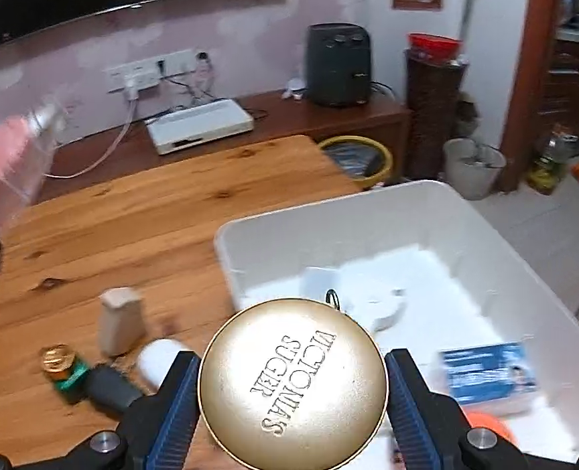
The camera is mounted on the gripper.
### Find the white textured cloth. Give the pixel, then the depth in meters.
not visible

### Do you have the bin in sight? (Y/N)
Y

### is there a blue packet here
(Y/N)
Y

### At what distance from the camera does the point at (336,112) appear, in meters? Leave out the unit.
1.44

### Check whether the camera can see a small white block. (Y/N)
Y

